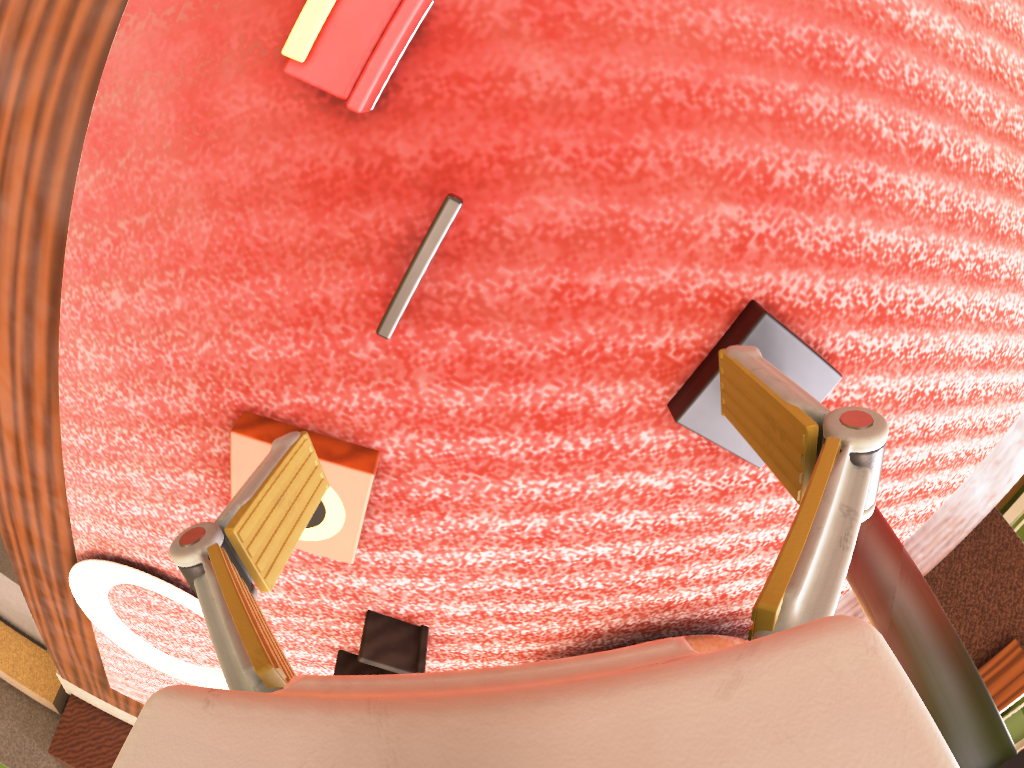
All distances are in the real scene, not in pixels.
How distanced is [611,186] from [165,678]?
2.541 feet

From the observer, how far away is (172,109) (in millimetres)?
190

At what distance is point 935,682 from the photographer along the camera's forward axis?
0.108m

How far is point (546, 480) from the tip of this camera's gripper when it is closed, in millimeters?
154

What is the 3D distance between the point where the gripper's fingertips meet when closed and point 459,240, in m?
0.107

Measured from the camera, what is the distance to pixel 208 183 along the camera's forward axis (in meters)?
0.213

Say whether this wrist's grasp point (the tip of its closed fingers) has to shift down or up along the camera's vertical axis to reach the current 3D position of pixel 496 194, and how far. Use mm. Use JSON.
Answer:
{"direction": "up", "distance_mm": 100}

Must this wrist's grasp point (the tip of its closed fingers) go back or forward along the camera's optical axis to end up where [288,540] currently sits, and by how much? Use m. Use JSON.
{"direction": "back", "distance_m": 0.028}

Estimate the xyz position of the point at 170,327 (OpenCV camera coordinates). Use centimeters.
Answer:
(-19.9, -3.3, 25.2)

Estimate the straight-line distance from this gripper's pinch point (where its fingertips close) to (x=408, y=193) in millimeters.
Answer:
124

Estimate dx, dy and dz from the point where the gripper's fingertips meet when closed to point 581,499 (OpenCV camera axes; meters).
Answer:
(0.045, 0.062, 0.155)

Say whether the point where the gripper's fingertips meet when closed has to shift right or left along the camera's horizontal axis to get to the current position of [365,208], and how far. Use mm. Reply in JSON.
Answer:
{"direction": "left", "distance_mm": 69}

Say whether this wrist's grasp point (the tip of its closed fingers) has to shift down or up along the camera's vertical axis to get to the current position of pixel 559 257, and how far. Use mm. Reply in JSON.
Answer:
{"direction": "up", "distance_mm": 74}

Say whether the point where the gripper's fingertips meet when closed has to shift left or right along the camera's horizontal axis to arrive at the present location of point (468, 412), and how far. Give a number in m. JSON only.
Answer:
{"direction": "left", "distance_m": 0.025}

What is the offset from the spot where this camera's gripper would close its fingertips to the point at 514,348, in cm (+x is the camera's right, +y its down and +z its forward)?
(0.1, -3.2, 9.6)

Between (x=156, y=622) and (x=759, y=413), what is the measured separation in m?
0.600

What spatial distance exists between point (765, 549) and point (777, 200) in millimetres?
279

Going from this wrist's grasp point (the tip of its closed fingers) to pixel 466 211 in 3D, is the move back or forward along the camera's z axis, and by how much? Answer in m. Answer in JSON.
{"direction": "forward", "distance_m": 0.058}

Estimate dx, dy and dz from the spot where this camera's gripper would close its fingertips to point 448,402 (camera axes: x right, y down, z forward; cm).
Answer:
(-3.6, -0.3, 11.3)

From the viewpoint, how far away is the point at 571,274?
0.812ft
